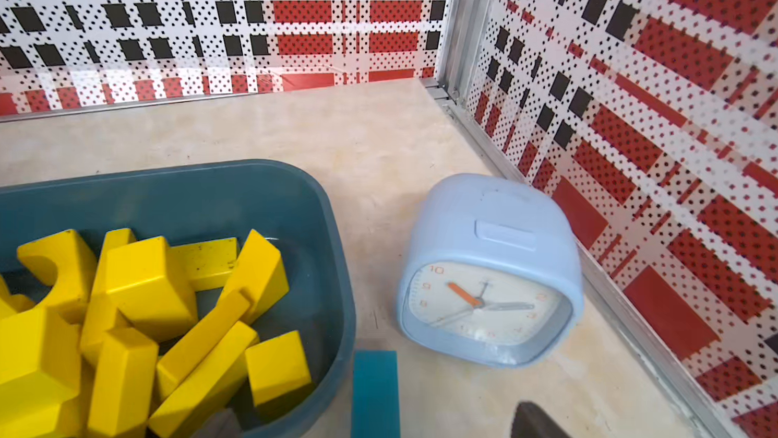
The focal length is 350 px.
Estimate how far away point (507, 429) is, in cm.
20.5
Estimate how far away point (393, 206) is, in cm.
31.5
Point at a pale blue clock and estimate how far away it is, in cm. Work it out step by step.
Location: (489, 294)
Opposite edges: (475, 361), (518, 183)
Apparent size = √((518 − 475)² + (361 − 183)²) = 183 px
Actual size ≈ 10.2 cm
Distance = focal length × actual size ÷ apparent size = 350 × 10.2 ÷ 183 = 19.5 cm
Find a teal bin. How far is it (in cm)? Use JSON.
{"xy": [196, 203], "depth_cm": 23.9}
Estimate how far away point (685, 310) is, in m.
0.286
